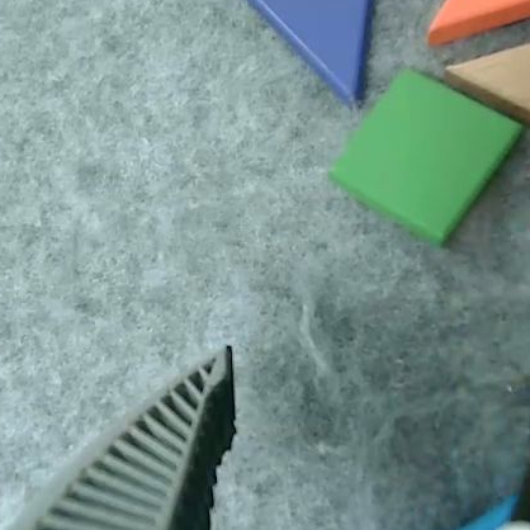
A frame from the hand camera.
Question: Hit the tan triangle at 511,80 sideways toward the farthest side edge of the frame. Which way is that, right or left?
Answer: Left

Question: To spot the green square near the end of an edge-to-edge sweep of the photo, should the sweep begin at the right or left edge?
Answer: Left

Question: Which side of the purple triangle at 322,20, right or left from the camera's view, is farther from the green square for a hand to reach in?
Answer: Left

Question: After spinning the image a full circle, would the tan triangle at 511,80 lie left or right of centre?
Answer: Right

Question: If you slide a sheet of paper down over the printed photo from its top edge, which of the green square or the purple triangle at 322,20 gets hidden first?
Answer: The purple triangle

